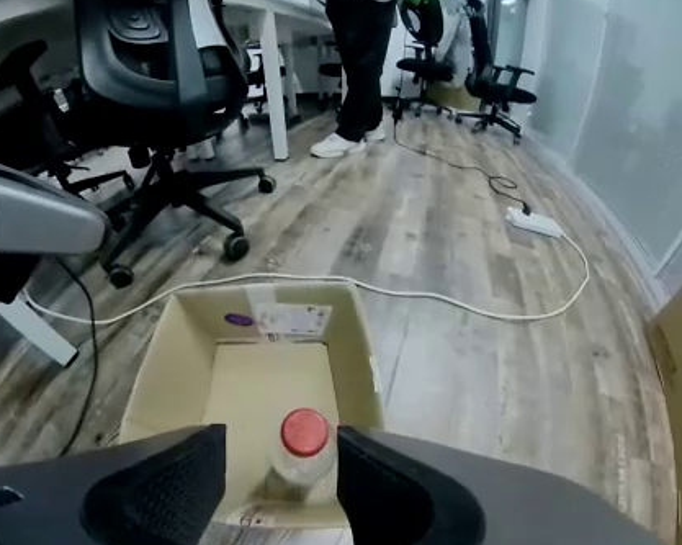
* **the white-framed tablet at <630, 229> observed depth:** not found
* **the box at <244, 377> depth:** 38.0 cm
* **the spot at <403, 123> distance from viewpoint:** 186.3 cm
